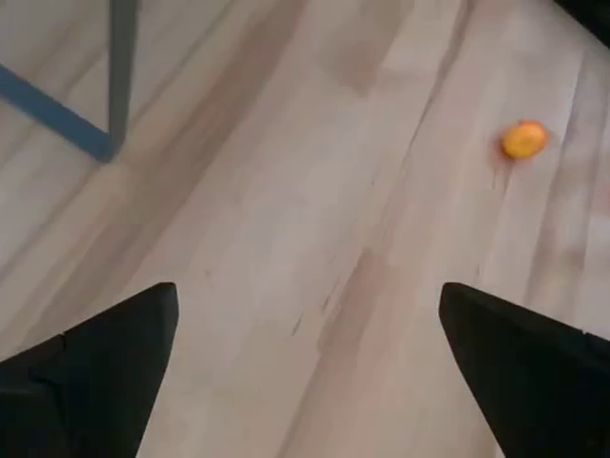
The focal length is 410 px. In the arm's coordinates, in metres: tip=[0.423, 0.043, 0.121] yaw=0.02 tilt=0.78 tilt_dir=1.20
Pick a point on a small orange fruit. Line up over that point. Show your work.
Small orange fruit: pixel (524, 140)
Where the gripper would land: (212, 346)
Offset right in the image ≈ 0.233 m
Offset up in the image ≈ 0.162 m
Image right, in the arm's axes = (cos(yaw), sin(yaw)) = (cos(0.02), sin(0.02)) = (1.000, 0.020)
Image up, in the arm's axes = (-sin(yaw), cos(yaw)) = (-0.020, 1.000)
Move = offset right · image right + offset up · image up = 0.233 · (1.000, 0.020) + 0.162 · (-0.020, 1.000) = (0.230, 0.167) m
Target = tip + move = (0.423, 0.043) + (0.230, 0.167) = (0.653, 0.210) m
Distance to move = √(0.230² + 0.167²) = 0.284 m
Lined up already (within 0.02 m)? 0.284 ≥ 0.02, so no
